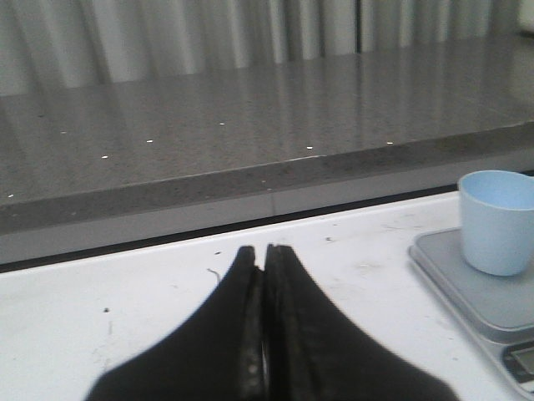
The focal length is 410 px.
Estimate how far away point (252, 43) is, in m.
1.115
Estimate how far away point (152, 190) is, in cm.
52.7
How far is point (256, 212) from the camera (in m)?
0.582
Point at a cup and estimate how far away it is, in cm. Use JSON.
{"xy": [496, 198], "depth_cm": 40.9}
